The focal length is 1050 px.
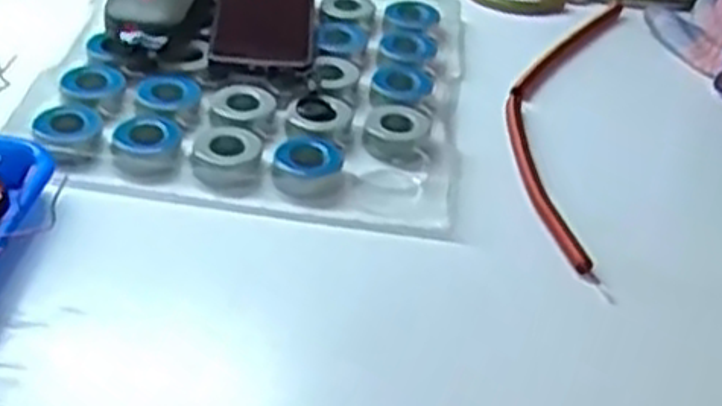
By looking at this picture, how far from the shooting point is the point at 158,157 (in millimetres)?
683

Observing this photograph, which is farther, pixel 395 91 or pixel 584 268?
pixel 395 91

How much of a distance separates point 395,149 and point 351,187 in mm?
49

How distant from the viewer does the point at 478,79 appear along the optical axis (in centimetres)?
80.0

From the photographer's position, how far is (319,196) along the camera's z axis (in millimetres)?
679

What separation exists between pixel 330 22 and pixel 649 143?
25.8 cm

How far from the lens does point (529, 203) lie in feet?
2.24

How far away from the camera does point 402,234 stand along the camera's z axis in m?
0.67

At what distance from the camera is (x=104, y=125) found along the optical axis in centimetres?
69.5

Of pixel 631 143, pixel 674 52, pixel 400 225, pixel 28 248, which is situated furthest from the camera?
pixel 674 52

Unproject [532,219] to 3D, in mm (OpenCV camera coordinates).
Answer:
(109, 11, 674)

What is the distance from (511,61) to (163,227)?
13.27 inches

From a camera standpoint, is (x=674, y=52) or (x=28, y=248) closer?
(x=28, y=248)

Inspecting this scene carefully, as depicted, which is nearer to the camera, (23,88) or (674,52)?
(23,88)

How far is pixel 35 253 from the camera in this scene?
598 mm

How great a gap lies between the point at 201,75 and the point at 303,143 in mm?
115

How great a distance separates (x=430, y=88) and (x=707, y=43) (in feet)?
0.81

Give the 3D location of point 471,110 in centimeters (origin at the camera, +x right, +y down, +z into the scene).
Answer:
(7.9, -6.6, 76.1)

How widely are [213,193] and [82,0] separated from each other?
253 mm

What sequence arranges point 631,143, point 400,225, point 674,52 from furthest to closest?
1. point 674,52
2. point 631,143
3. point 400,225

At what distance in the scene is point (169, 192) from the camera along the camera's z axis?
26.46 inches

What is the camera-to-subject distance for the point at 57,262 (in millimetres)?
603

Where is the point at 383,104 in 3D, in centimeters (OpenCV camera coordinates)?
(1.6, -7.0, 75.2)
